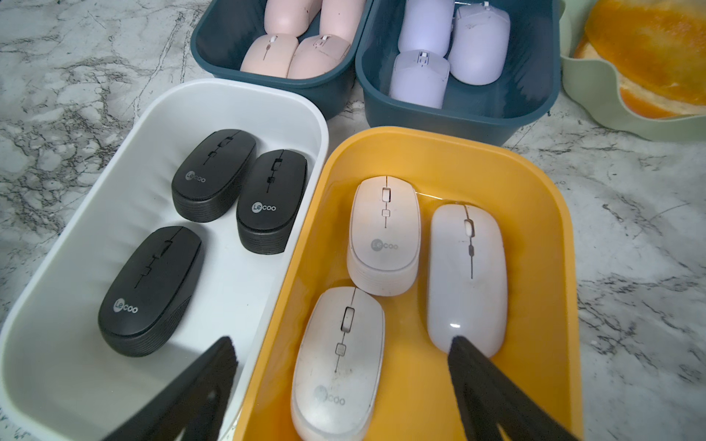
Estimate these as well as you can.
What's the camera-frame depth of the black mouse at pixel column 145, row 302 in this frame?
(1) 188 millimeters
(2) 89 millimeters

1

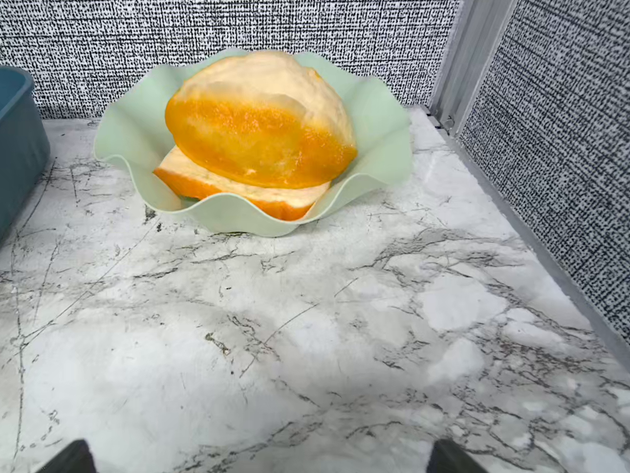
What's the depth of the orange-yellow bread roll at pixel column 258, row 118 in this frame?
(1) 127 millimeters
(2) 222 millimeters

2

